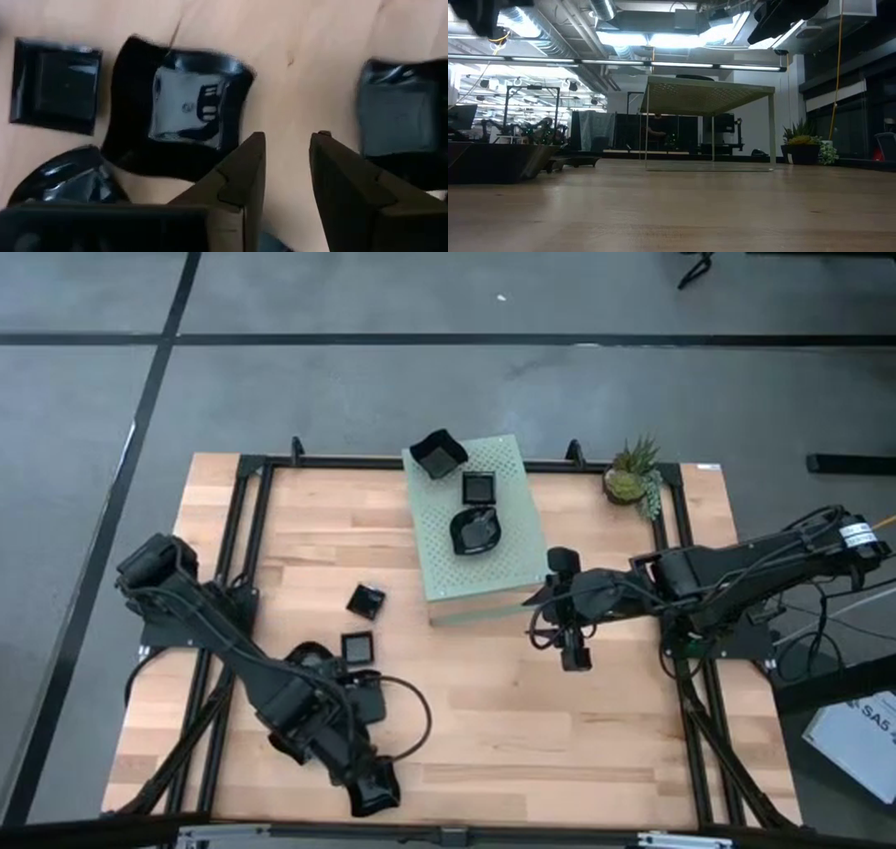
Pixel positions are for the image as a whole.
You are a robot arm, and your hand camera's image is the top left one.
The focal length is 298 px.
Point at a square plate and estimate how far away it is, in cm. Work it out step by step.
Pixel: (57, 84)
Endpoints: (12, 81), (97, 92)
Apparent size = sqrt((97 - 12)^2 + (92 - 81)^2) = 86 px
True size: about 5.8 cm
Depth = focal length * true size / apparent size = 298 * 5.8 / 86 = 20.1 cm
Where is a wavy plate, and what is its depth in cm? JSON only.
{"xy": [179, 112], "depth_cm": 21.7}
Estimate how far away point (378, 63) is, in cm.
20.4
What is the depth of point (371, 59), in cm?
21.6
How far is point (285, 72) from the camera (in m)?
0.22
